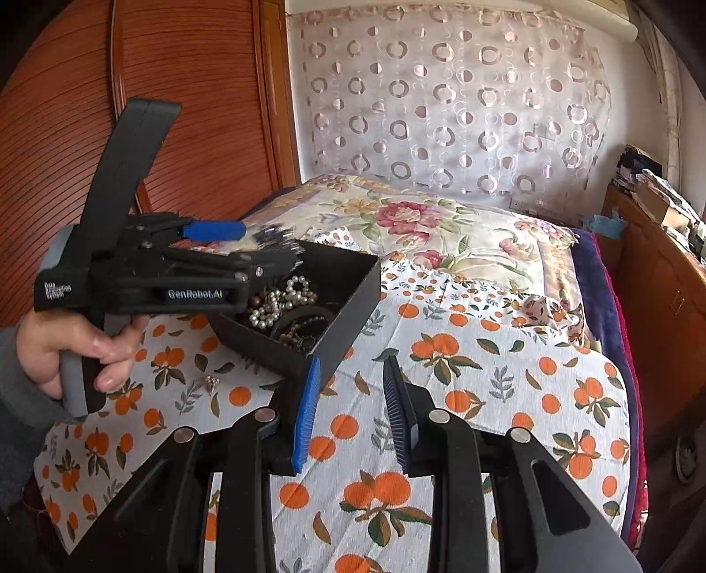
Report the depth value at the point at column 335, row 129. Looks like 185.7 cm.
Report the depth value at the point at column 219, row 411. Looks like 20.0 cm.
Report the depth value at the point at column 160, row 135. Looks like 8.2 cm.
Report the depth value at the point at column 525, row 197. Looks like 155.9 cm.
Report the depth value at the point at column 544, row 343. Looks like 22.4 cm.
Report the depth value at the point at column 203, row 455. Looks like 6.3 cm.
